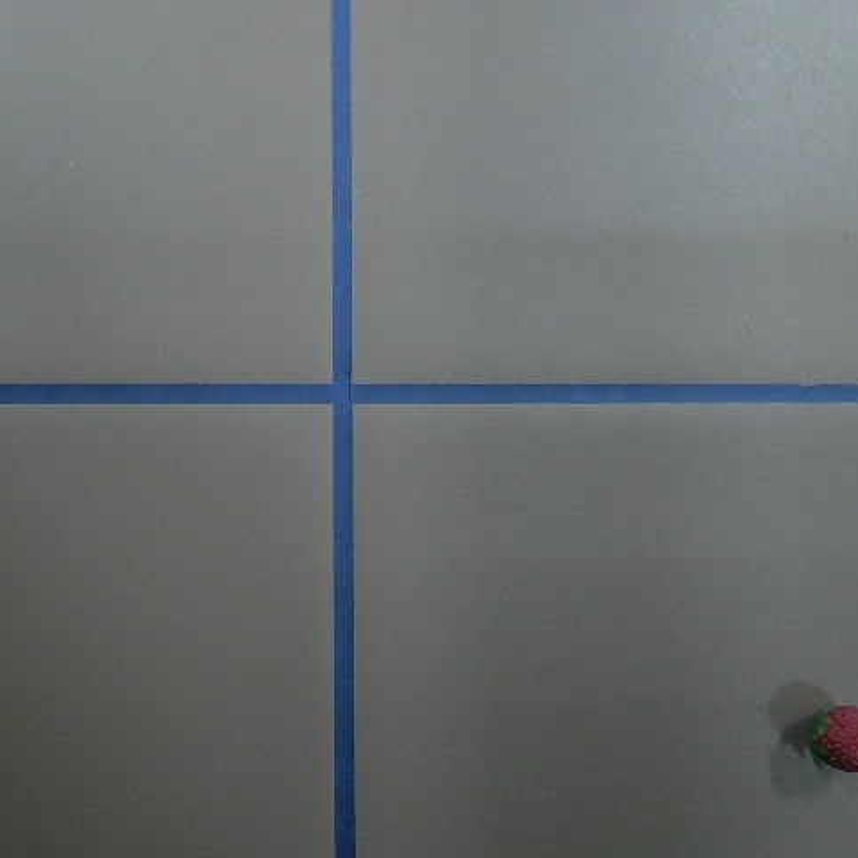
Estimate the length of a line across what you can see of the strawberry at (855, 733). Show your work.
Physical size ≈ 2.9 cm
Edges: (855, 706), (855, 771)
Size in pixels = 771 − 706 = 65 px
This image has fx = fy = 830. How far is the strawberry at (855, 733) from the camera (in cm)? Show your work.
Depth = focal length × physical size / size in pixels = 830 × 2.9 / 65 = 37.0 cm
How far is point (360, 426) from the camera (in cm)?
41.2
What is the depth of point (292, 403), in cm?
41.1
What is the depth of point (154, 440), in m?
0.408
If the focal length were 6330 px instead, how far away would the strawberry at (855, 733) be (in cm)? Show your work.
Depth = focal length × physical size / size in pixels = 6330 × 2.9 / 65 = 282.4 cm
